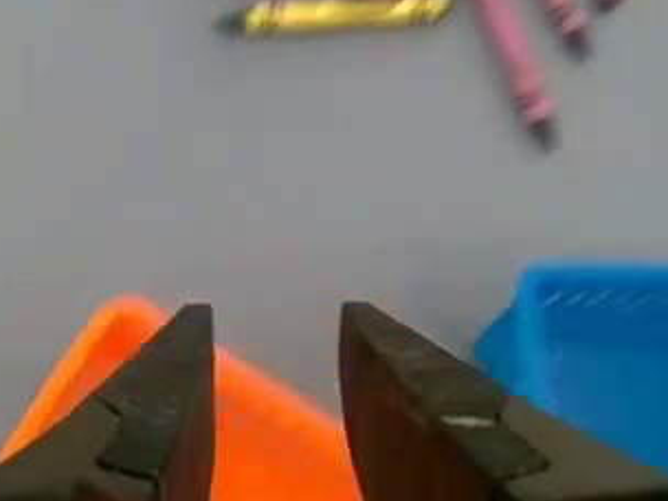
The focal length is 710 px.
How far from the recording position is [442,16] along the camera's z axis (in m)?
0.290

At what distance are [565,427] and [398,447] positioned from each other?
0.064 ft

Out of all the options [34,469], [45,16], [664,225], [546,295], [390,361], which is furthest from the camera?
[664,225]

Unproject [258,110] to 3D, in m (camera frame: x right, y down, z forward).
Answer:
(-0.028, -0.051, 0.263)

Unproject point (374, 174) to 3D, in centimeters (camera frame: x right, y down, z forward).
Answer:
(1.4, -2.8, 26.8)

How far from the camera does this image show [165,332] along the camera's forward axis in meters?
0.093

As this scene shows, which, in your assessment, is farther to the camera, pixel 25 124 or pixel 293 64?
pixel 293 64

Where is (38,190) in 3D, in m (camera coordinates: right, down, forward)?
(-0.102, -0.021, 0.235)

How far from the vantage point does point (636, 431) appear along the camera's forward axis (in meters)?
0.268

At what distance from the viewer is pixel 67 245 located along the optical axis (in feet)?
0.766

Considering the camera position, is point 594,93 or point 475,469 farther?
point 594,93

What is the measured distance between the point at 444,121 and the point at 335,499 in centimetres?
14.3

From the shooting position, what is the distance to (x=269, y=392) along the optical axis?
183mm

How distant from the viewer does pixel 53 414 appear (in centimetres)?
17.1

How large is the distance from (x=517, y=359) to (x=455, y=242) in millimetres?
70

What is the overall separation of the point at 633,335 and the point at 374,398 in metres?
0.200

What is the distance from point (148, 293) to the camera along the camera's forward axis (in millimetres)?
237

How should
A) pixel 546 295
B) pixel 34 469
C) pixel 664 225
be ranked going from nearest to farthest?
pixel 34 469
pixel 546 295
pixel 664 225

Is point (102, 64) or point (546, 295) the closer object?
point (546, 295)

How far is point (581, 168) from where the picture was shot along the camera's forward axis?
291mm

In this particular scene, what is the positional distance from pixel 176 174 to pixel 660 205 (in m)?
0.183

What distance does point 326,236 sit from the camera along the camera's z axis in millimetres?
258

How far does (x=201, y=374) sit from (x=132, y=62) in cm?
20.1
